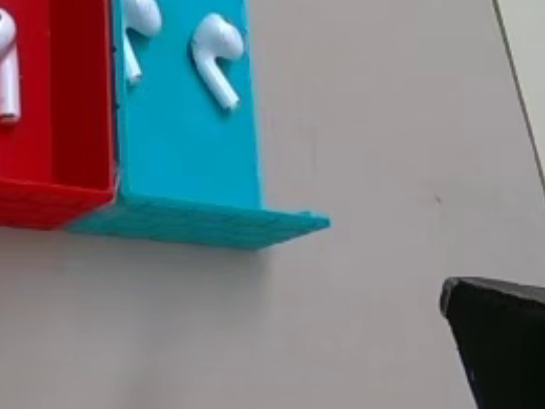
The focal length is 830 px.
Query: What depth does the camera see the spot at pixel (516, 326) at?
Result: 9.1 centimetres.
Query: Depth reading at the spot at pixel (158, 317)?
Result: 23.9 centimetres.
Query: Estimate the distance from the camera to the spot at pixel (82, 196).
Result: 19.7 centimetres.
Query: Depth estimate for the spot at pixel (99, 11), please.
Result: 21.8 centimetres.
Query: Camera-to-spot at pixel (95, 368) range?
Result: 22.0 centimetres.
